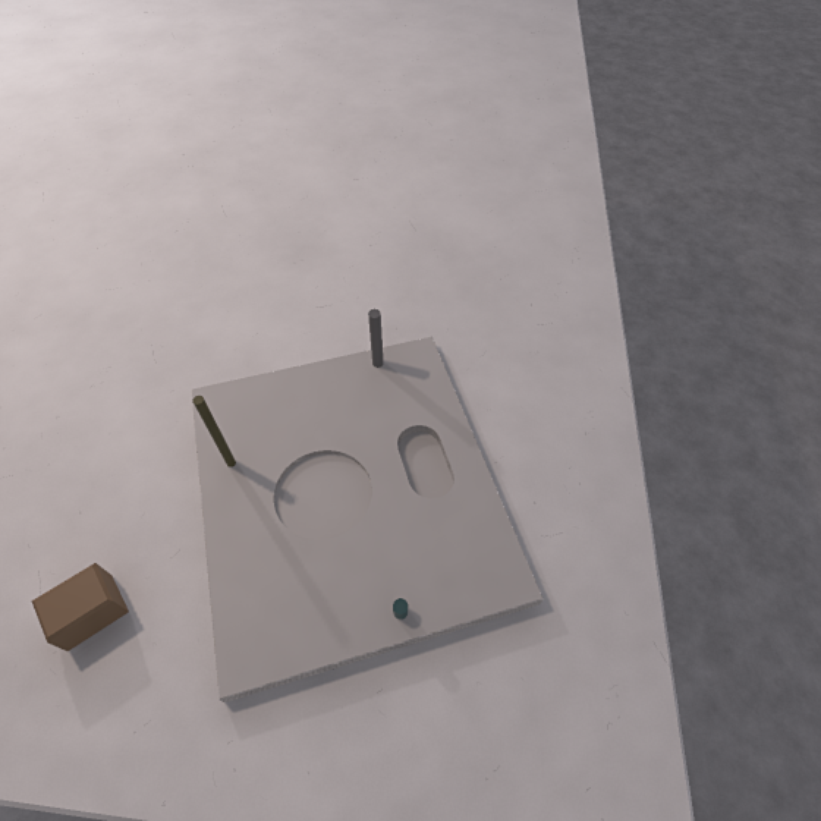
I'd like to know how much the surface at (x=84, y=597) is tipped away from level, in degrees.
0

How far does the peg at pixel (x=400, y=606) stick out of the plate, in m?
0.01

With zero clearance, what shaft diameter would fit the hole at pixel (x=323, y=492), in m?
0.05

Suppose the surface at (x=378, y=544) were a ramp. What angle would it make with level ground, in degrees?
0

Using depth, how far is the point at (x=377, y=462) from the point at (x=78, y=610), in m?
0.16

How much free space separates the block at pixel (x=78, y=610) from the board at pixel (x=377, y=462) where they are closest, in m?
0.04

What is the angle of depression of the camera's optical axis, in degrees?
55

